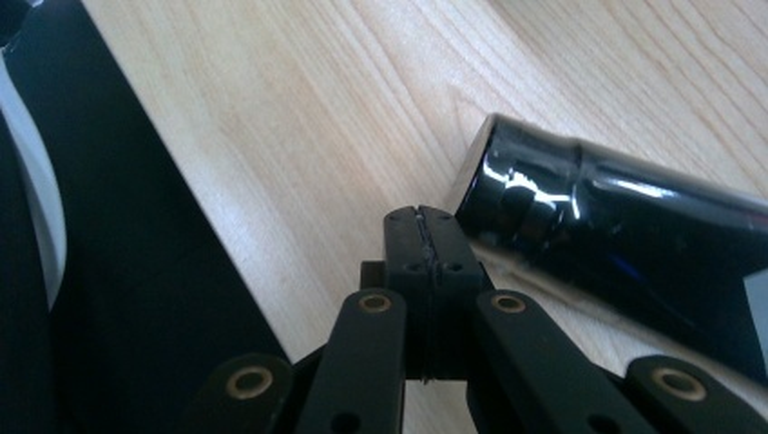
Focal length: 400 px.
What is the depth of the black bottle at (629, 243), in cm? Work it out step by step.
Real size ≈ 3.6 cm
Edge pixels: (603, 296), (666, 170)
Size in the image = √((666 − 603)² + (296 − 170)²) = 141 px
Distance = focal length × real size ÷ size in the image = 400 × 3.6 ÷ 141 = 10.2 cm
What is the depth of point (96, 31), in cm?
16.7
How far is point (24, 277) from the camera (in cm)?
20.3
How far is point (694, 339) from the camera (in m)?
0.101
